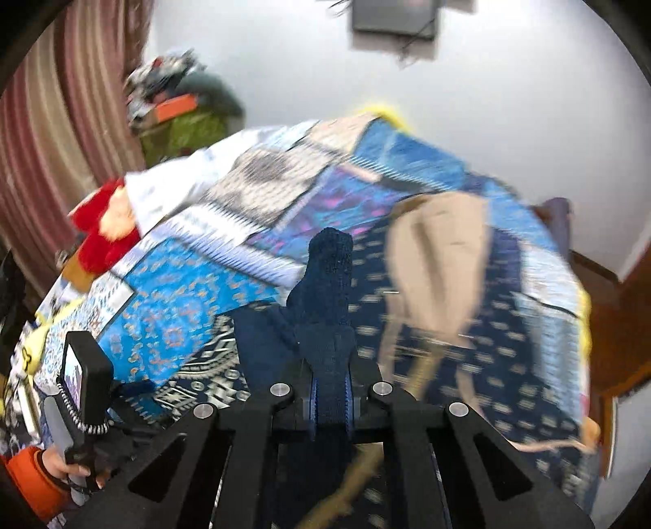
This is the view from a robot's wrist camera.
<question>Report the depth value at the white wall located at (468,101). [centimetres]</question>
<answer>84.9cm.</answer>
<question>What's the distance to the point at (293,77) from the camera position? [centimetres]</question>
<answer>104.8cm.</answer>
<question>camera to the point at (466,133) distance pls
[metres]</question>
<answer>0.971m.</answer>
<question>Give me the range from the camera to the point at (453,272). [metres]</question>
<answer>0.226m.</answer>
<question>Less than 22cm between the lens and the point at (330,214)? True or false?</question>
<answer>False.</answer>
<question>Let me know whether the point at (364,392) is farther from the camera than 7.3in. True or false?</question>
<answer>False.</answer>
